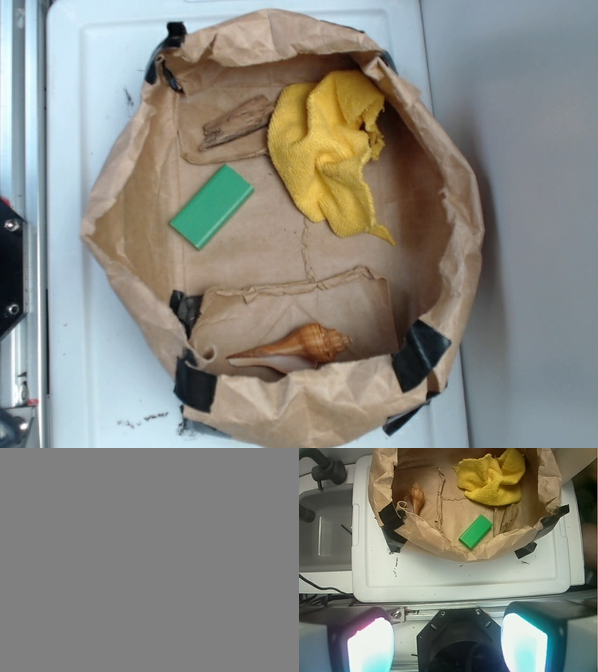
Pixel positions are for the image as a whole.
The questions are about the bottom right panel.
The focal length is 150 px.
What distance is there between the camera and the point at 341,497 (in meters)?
0.298

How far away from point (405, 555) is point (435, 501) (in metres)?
0.117

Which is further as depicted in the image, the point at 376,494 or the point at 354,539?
the point at 354,539

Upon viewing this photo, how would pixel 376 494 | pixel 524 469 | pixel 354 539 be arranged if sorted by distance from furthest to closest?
pixel 354 539 → pixel 524 469 → pixel 376 494

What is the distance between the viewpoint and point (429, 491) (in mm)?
293

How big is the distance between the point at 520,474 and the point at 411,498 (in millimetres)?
189

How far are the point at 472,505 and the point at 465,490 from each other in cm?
3.1

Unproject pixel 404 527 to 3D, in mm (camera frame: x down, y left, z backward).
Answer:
(-39, 42, -176)

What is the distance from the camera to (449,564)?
11.23 inches

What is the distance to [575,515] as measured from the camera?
0.290 metres

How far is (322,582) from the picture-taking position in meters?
0.287

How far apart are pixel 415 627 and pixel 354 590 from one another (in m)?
0.133

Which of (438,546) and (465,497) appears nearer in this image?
(438,546)

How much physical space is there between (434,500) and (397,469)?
99 millimetres

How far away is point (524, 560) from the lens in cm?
28.5

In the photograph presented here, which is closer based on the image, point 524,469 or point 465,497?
point 524,469

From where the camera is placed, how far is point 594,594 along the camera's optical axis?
0.916 ft

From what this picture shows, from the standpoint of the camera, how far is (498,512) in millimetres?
285

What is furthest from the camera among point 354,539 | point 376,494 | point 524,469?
point 354,539

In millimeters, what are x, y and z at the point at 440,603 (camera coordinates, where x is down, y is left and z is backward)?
(75, 1, -282)

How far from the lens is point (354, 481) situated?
297 mm

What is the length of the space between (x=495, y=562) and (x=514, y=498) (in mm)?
122

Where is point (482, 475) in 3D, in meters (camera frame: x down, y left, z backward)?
(-0.147, -0.069, -0.253)
